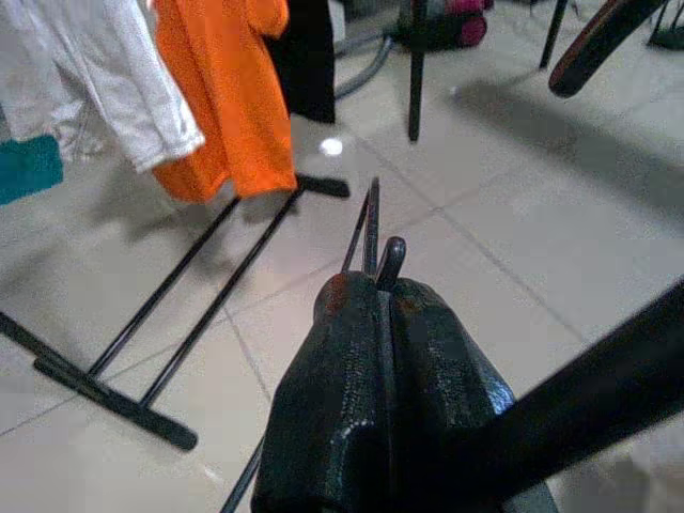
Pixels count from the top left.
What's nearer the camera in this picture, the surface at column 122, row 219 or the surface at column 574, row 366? The surface at column 574, row 366
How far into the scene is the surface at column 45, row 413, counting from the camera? 79.5 cm
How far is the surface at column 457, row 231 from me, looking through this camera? 99.9 cm
